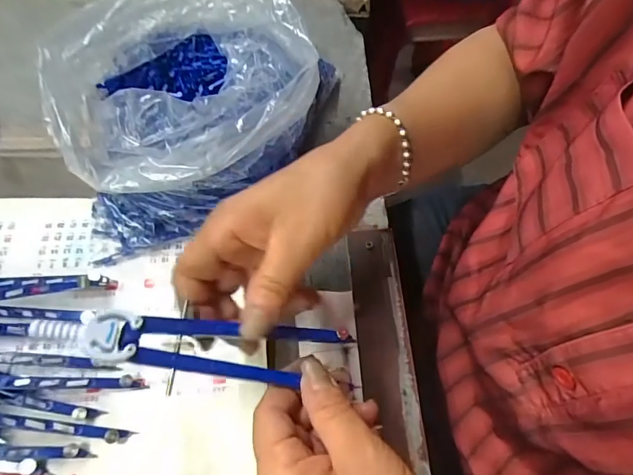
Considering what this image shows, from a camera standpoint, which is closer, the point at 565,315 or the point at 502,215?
the point at 565,315

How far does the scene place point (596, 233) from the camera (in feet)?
0.65

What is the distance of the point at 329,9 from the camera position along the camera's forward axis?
47.4cm

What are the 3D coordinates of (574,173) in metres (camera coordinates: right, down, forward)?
(0.136, -0.034, 0.220)

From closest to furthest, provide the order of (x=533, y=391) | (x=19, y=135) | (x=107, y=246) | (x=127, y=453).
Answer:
(x=533, y=391)
(x=127, y=453)
(x=107, y=246)
(x=19, y=135)

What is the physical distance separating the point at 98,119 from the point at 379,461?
0.936 feet

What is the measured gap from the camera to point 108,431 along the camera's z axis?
0.28 meters

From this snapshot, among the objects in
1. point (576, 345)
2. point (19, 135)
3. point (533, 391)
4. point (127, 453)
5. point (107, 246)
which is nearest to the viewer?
point (576, 345)

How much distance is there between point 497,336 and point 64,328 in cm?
23.9

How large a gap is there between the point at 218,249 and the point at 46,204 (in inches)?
7.93

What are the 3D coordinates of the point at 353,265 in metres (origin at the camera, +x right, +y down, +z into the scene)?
(0.030, 0.022, 0.338)

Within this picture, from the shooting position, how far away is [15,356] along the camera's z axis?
0.970ft

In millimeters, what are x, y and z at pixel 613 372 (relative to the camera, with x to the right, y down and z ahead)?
(140, 63, 196)

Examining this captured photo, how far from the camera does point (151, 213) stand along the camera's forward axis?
32.6 cm

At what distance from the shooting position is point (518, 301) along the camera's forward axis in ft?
0.80

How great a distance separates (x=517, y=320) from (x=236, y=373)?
0.530 ft

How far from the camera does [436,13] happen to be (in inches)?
29.69

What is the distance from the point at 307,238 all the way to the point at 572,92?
176 mm

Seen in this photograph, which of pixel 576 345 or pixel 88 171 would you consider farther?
pixel 88 171

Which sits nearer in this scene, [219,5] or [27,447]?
[27,447]

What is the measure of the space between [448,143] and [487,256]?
0.282 feet

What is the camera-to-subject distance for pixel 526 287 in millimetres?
239

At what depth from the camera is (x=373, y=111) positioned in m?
0.28
